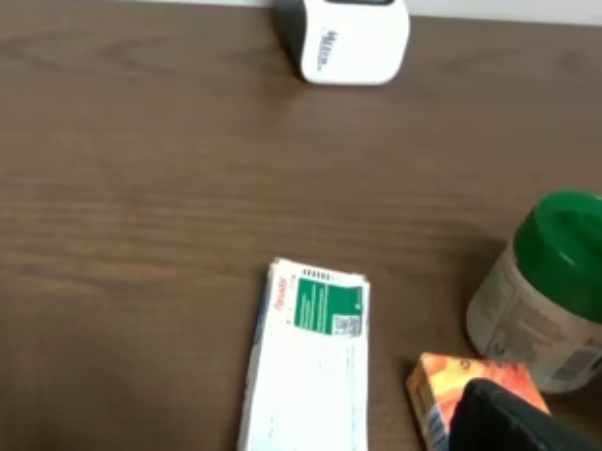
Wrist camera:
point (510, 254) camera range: 32.9 centimetres
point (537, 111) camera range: 57.6 centimetres
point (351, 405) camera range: 29.1 centimetres
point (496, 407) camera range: 9.0 centimetres
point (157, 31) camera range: 54.0 centimetres
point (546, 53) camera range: 66.9 centimetres
